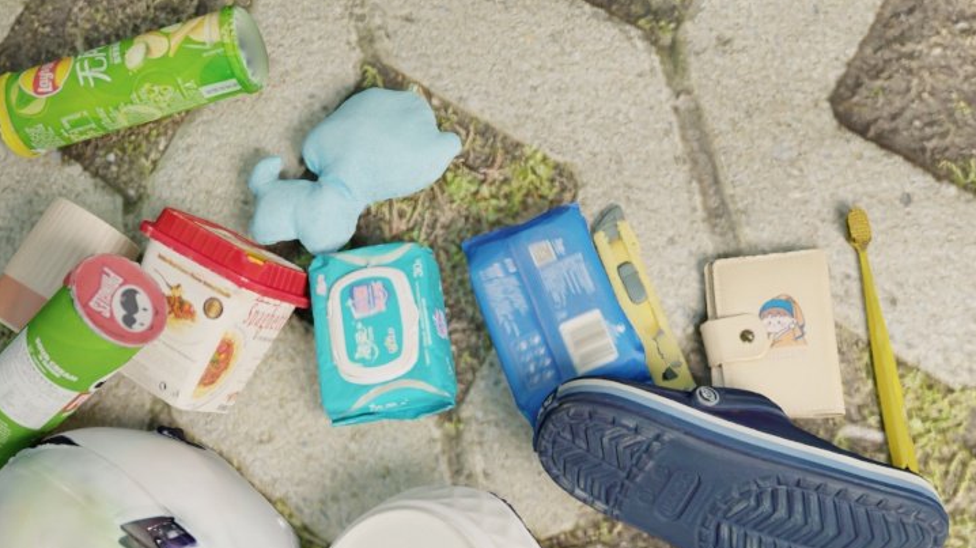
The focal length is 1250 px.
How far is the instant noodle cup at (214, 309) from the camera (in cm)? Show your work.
Edges: (146, 220), (305, 307)
Actual size ≈ 13.3 cm
Size in pixels = √((305 − 146)² + (307 − 220)²) = 181 px
Depth = focal length × actual size / size in pixels = 1250 × 13.3 / 181 = 91.9 cm
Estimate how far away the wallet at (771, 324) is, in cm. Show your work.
Edges: (790, 250), (792, 418)
Actual size ≈ 11.3 cm
Size in pixels = √((792 − 790)² + (418 − 250)²) = 168 px
Depth = focal length × actual size / size in pixels = 1250 × 11.3 / 168 = 84.1 cm
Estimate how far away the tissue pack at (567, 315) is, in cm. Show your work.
Edges: (463, 242), (534, 426)
Actual size ≈ 13.7 cm
Size in pixels = √((534 − 463)² + (426 − 242)²) = 197 px
Depth = focal length × actual size / size in pixels = 1250 × 13.7 / 197 = 86.9 cm
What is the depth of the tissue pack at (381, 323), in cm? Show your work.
Edges: (372, 245), (392, 419)
Actual size ≈ 12.7 cm
Size in pixels = √((392 − 372)² + (419 − 245)²) = 175 px
Depth = focal length × actual size / size in pixels = 1250 × 12.7 / 175 = 90.7 cm
